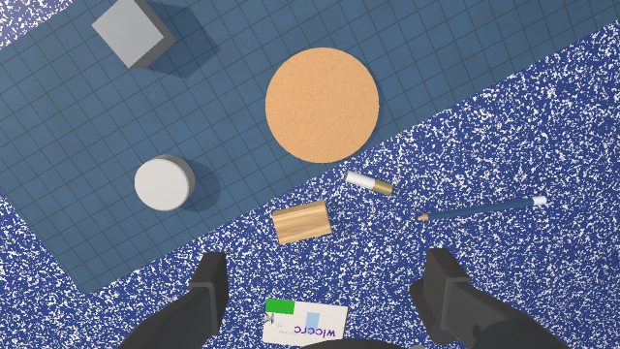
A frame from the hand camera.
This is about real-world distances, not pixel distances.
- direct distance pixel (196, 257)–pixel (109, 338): 14 centimetres
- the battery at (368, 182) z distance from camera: 33 centimetres
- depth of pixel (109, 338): 39 centimetres
